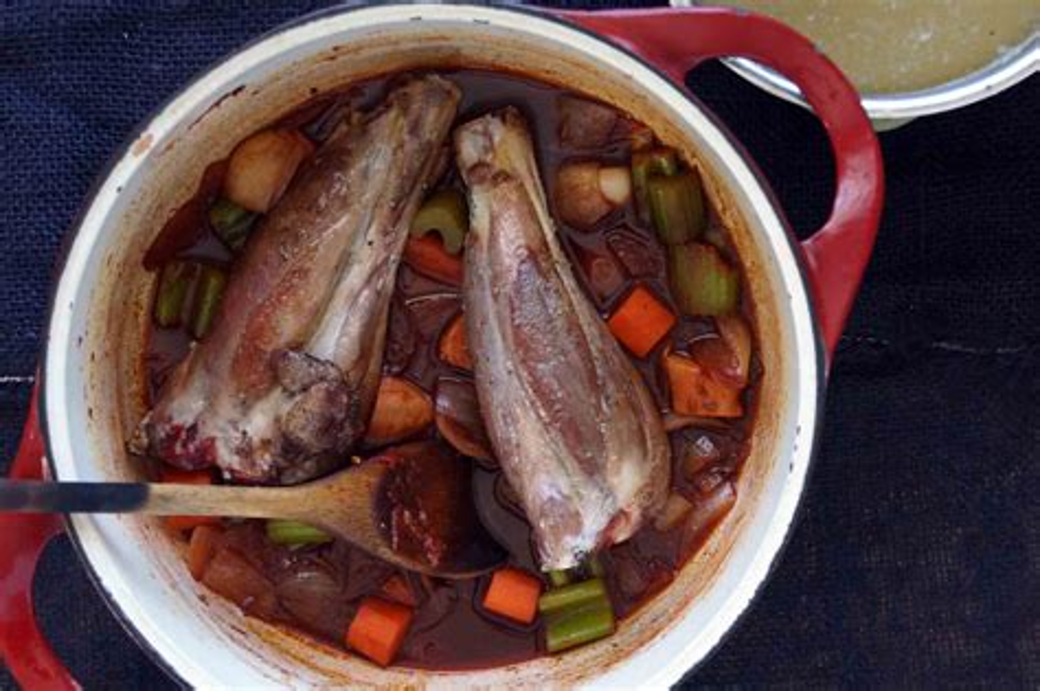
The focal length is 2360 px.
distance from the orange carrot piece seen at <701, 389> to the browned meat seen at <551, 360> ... 0.062 m
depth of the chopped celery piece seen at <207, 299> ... 0.896 m
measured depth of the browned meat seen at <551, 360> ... 0.869 m
